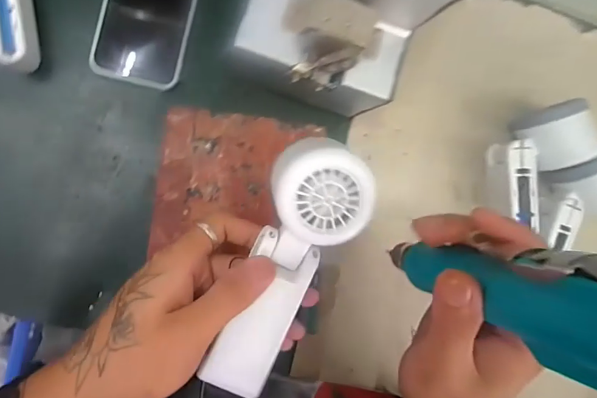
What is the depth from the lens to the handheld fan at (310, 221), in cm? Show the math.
Edges: (342, 143), (247, 397)
Real span parallel to the image plane ≈ 16.6 cm
Span in the image = √((342 − 247)² + (397 − 143)²) = 271 px
Focal length ≈ 410 px
Distance = focal length × real span ÷ span in the image = 410 × 16.6 ÷ 271 = 25.1 cm
